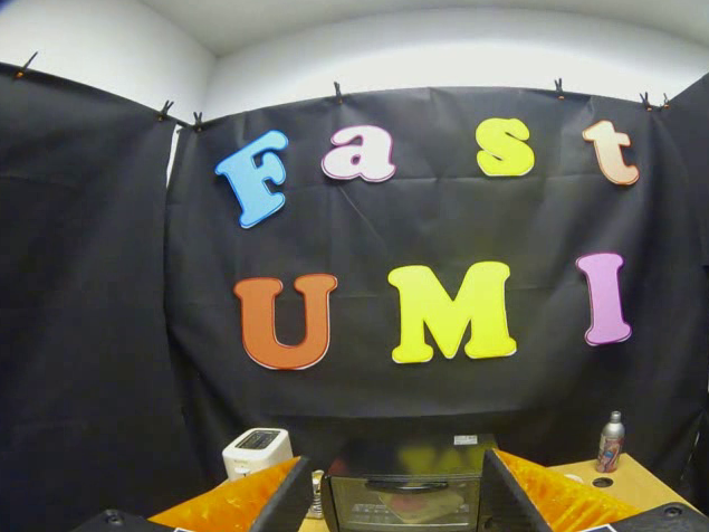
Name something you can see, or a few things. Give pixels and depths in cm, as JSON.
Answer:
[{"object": "white toaster", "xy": [255, 450], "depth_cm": 65.9}, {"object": "small black electric oven", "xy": [409, 501], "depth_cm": 46.2}, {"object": "small metal bottle", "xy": [610, 443], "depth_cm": 55.0}]

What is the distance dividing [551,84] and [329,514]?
153.4 cm

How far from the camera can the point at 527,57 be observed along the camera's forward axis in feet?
3.393

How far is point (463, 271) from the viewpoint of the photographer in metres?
0.921

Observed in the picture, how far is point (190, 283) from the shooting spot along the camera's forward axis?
98.0 cm

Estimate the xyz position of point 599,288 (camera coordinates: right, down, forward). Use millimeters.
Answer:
(669, 54, 815)

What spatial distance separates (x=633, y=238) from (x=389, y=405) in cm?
88.8

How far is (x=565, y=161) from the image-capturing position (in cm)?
91.0

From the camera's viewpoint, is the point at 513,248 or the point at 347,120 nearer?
the point at 513,248

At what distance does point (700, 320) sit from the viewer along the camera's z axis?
696mm

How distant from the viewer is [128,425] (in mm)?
731

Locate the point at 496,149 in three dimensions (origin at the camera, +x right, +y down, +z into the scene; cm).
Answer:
(41.3, -41.4, 97.0)

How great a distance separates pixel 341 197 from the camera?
1.028 m

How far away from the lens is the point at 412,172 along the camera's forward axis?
100.1 cm

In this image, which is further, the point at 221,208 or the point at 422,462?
the point at 221,208

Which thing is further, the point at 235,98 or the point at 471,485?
the point at 235,98

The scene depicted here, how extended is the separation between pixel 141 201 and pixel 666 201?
1.638 m

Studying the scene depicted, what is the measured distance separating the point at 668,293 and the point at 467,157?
0.775m
